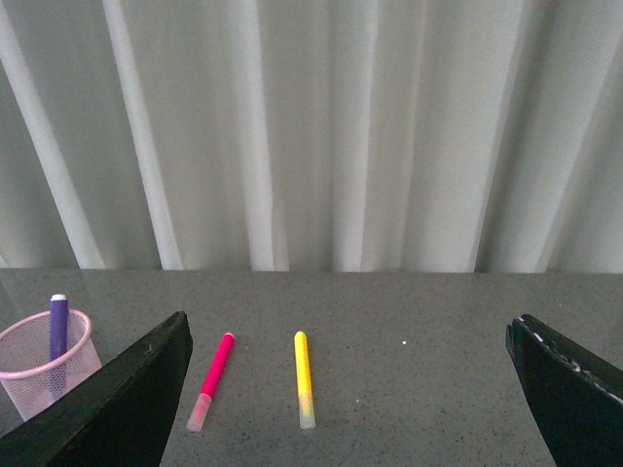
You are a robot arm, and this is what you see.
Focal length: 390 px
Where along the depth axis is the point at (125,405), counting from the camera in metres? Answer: Around 0.072 meters.
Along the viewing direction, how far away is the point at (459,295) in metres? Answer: I'd say 0.587 meters.
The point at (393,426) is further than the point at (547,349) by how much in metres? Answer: 0.306 meters.
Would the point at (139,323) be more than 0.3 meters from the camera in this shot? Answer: yes
